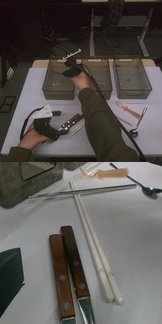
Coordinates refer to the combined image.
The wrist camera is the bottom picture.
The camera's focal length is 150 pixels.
How far apart are the metal rod at (86, 192) and point (25, 177) in real space, point to point, in inches? Say it as you would aloud.
four inches
i need the depth for the metal rod at (86, 192)
Give it in inches. Say it as you would aloud.
eleven inches
Give me the range from the camera to point (84, 203). Give it in inches. Say it as you would aloud.
ten inches
